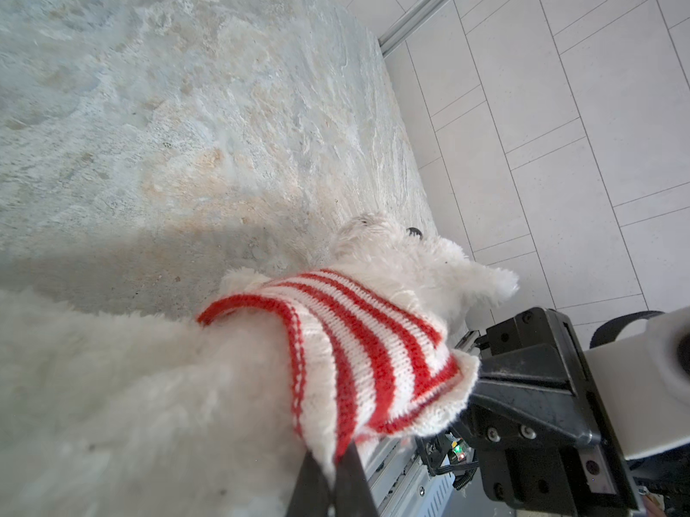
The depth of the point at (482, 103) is 69.9cm.
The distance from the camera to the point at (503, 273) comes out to 18.4cm.
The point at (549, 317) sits 17.7cm from the camera.
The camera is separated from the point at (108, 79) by 21.9cm.
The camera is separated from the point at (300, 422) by 7.8cm.
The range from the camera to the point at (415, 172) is 70.0cm.
